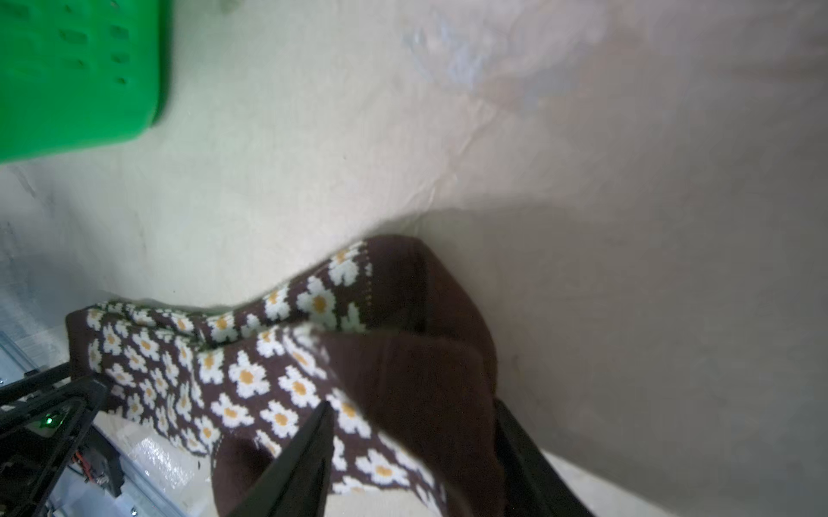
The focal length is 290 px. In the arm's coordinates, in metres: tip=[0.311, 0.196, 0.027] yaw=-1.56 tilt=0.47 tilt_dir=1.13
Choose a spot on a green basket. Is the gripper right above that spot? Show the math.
Green basket: at (79, 49)
Going straight down, the gripper lands at: (426, 393)
Offset right in the image ≈ -0.106 m
Offset up in the image ≈ 0.108 m
Image right, in the arm's axes = (cos(yaw), sin(yaw)) = (cos(-1.56), sin(-1.56)) = (0.011, -1.000)
Image up, in the arm's axes = (-sin(yaw), cos(yaw)) = (1.000, 0.011)
Move = offset right · image right + offset up · image up = -0.106 · (0.011, -1.000) + 0.108 · (1.000, 0.011) = (0.107, 0.107) m
Target = tip + move = (0.311, 0.196) + (0.107, 0.107) = (0.418, 0.303) m
Length of the move = √(0.107² + 0.107²) = 0.151 m
Lined up (within 0.02 m)? 0.151 ≥ 0.02, so no
